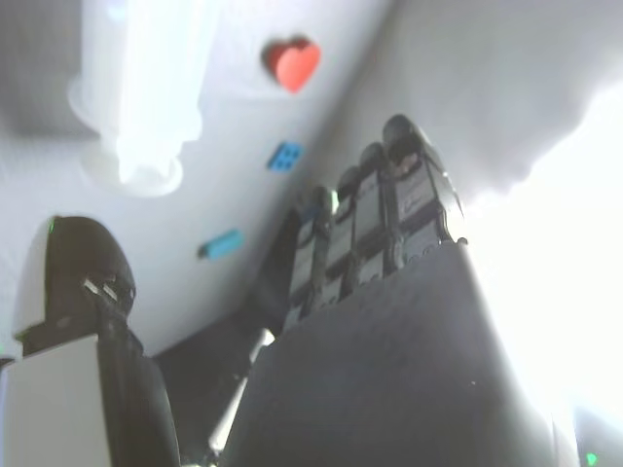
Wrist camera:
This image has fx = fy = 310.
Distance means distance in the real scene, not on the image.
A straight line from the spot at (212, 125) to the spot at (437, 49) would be 29.6 centimeters long.
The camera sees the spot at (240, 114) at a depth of 33.1 centimeters.
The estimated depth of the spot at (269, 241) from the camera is 62.6 centimeters.
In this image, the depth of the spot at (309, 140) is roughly 45.3 centimeters.
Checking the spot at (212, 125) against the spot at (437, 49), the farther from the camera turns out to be the spot at (437, 49).
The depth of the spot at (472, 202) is 46.5 centimeters.
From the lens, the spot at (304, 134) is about 43.6 centimeters away.
